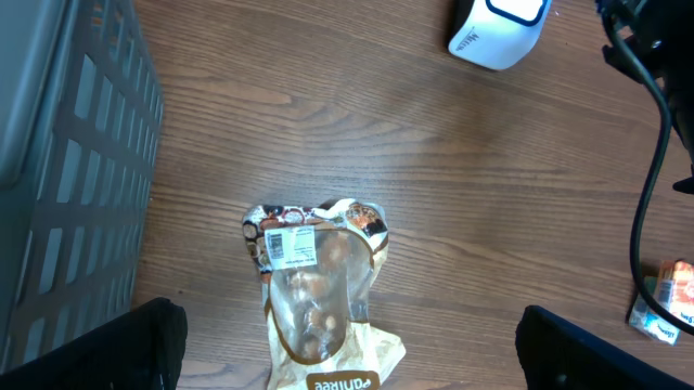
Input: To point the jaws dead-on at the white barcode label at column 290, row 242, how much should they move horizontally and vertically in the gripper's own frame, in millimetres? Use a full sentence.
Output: It's 57 mm left and 118 mm down in the gripper's frame.
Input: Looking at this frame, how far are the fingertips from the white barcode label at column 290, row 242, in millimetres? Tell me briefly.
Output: I'd put it at 252 mm.
